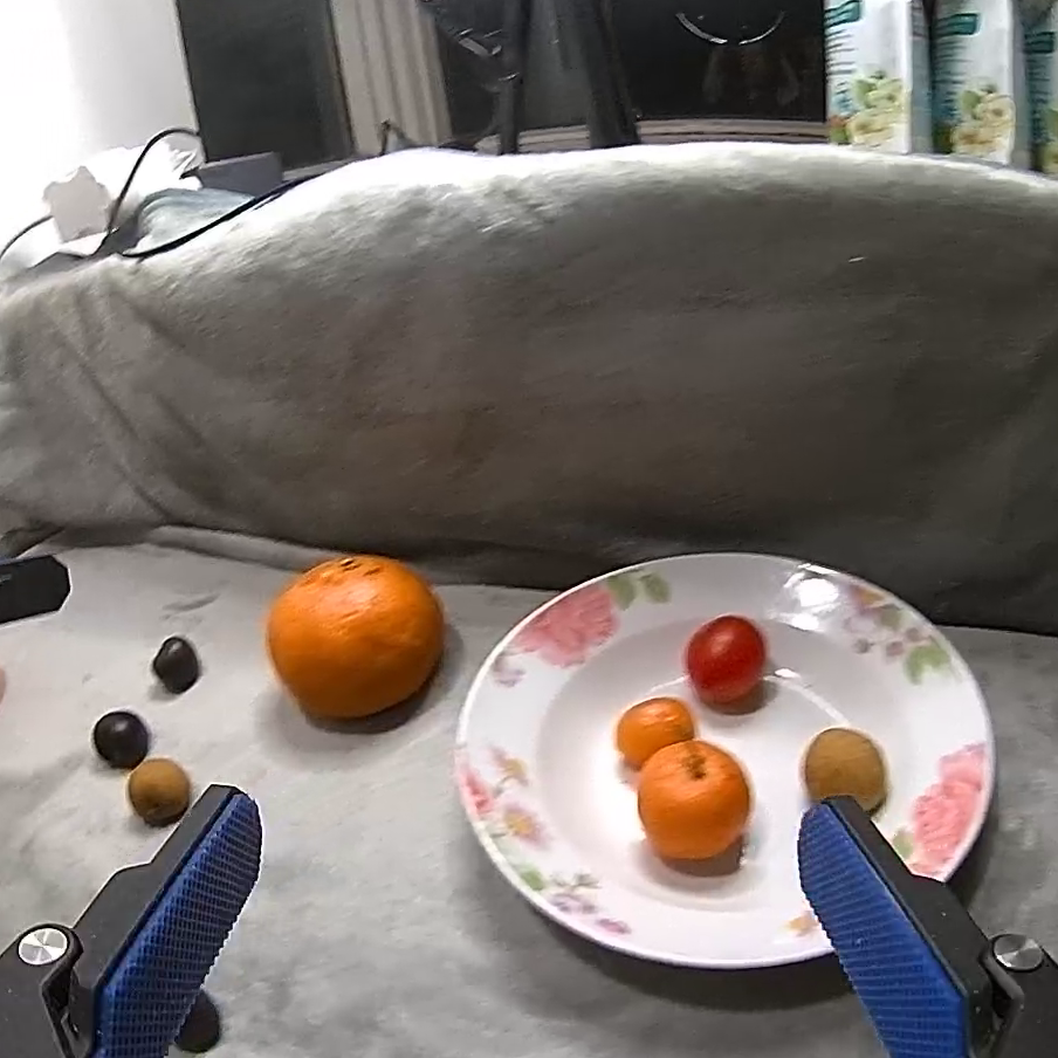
(1) Determine whether the red tomato at (725, 661) is narrower than 1 centimetre. Yes or no?
Solution: no
(2) Determine whether the large orange at (354, 636) is narrower than 5.4 centimetres. Yes or no?
Solution: no
(3) ok so the small brown fruit at (842, 762) and the red tomato at (725, 661), which one is further away from the camera in this shot
Answer in a sentence.
Solution: It would be the red tomato.
(4) What's the distance to the large orange at (354, 636) from the camera position? No need to be exact. Answer in a sentence.
Solution: It's roughly 27 centimetres from the lens.
(5) distance the small brown fruit at (842, 762) and the floral plate at (542, 783)
No need to be exact. Answer in a sentence.
Solution: They're about 10 centimetres apart.
